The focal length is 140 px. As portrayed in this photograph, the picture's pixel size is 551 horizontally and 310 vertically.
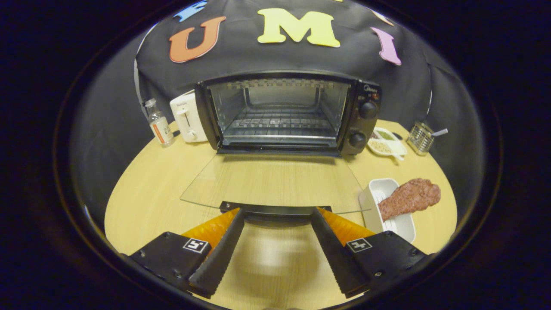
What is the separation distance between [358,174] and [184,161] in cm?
43.2

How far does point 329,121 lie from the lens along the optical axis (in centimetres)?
31.4

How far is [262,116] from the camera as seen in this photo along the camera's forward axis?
0.375m

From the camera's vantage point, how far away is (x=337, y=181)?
25.7 cm

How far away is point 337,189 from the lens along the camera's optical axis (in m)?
0.240

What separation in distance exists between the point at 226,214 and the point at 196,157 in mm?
259

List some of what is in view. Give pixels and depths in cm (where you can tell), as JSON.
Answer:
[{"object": "meat", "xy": [411, 197]}, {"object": "table", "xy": [142, 193]}, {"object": "oven", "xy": [283, 113], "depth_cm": 38.9}, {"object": "white tray", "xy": [402, 224]}]

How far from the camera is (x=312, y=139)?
0.961 ft

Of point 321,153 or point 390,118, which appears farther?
point 390,118

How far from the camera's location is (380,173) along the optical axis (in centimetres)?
26.6

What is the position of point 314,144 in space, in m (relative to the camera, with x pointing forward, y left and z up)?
(0.290, -0.074, 0.032)

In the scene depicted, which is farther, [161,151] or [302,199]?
[161,151]

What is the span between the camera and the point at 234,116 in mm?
342

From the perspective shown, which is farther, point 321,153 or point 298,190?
point 321,153

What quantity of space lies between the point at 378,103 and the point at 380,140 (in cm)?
21.4

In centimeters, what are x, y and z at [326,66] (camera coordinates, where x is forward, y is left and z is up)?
(43.7, -19.7, 43.9)

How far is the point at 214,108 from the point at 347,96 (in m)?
0.254

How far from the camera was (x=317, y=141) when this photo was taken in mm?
294
